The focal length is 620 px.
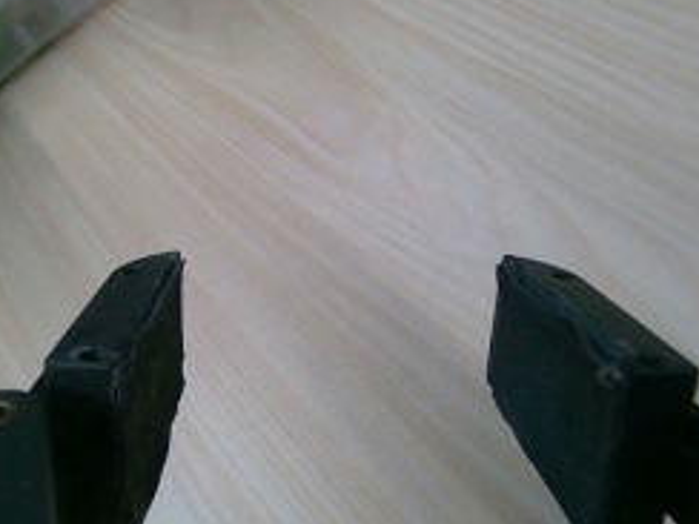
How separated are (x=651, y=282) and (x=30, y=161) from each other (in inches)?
9.52

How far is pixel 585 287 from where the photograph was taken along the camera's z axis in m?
0.093

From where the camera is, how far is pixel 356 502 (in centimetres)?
16.5

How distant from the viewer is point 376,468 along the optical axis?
0.168 meters

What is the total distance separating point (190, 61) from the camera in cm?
26.3

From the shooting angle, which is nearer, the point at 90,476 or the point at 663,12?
the point at 90,476

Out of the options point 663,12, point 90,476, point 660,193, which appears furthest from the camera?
point 663,12

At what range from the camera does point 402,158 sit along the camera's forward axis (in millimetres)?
212

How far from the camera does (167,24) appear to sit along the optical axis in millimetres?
280

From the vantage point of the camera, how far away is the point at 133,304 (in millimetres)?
81

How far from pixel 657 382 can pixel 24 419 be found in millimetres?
69

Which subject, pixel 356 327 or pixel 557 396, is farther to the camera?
pixel 356 327

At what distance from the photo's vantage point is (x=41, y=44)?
0.288 metres

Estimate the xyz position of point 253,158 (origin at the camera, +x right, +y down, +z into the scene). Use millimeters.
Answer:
(-36, -38, 229)

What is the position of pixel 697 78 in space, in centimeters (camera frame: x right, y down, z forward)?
(10.3, -5.5, 19.8)

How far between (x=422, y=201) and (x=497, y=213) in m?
0.023

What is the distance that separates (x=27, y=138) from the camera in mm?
267

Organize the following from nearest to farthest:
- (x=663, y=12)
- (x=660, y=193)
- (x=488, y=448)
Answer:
(x=488, y=448)
(x=660, y=193)
(x=663, y=12)

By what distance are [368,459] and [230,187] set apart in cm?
10.9

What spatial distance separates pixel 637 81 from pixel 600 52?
1.7 cm

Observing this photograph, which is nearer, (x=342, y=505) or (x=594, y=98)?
(x=342, y=505)

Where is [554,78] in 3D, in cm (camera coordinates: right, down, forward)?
(6.6, -6.0, 21.1)

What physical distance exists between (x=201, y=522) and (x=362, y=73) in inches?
6.45
